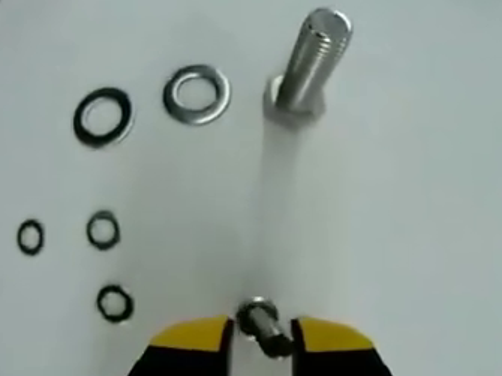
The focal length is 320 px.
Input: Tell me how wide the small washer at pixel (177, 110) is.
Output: about 0.035 m
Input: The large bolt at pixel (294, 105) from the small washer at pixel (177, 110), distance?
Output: about 0.059 m
